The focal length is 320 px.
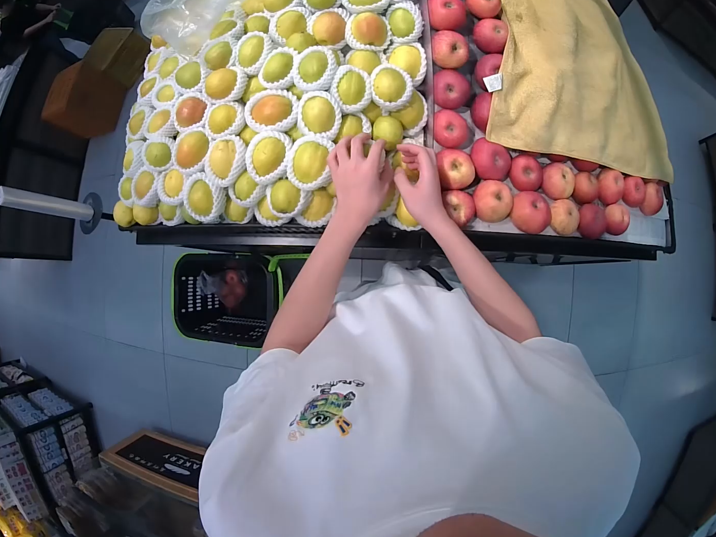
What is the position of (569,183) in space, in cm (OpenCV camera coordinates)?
(44.8, -17.4, 53.9)

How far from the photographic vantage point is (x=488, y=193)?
552 millimetres

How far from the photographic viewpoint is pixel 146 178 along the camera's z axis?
1.843ft

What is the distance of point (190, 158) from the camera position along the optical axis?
52.8 cm

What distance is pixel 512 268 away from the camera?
2029 mm

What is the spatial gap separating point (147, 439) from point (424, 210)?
6.478ft

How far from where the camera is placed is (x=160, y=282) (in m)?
1.625

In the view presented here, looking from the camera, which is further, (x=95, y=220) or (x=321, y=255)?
(x=95, y=220)

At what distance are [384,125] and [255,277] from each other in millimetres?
1281

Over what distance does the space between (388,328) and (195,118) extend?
0.536m

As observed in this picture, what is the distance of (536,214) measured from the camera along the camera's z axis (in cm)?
54.0

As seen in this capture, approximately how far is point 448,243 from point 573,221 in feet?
1.016

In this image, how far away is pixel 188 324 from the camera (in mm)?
1223

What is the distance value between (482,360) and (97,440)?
2.746 meters

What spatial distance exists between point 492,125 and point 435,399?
20.09 inches

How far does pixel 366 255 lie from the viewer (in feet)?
4.747

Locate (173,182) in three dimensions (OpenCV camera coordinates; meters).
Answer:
(-0.384, -0.182, 0.565)

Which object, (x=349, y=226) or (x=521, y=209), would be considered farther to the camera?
(x=521, y=209)

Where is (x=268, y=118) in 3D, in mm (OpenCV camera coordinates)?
(-158, -270, 506)

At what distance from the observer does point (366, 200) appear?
19.11 inches
